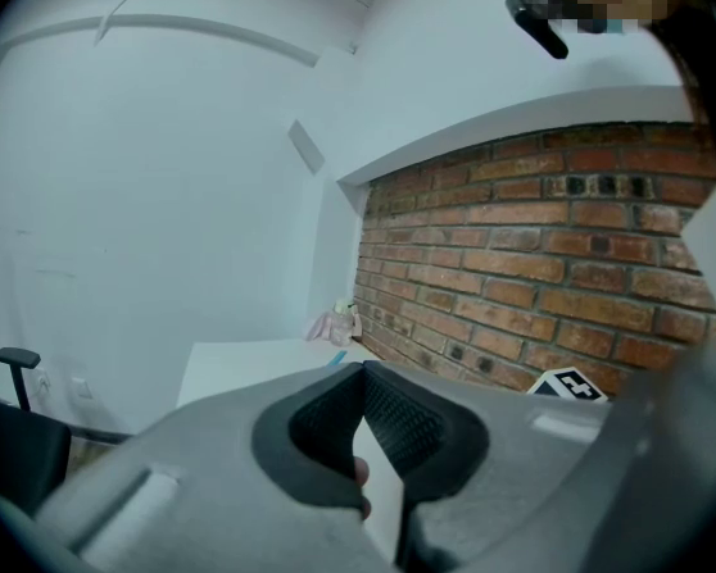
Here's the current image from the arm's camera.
- sensor-to-point at [399, 282] distance: 63.2 cm
- Euclidean the point at [367, 203]–the point at [399, 282]: 40.8 cm
- the point at [398, 155] depth (from camera): 47.8 cm
- the point at [208, 260] depth: 65.1 cm
- extra depth of the point at [367, 203] over the point at [413, 339]: 23.6 cm
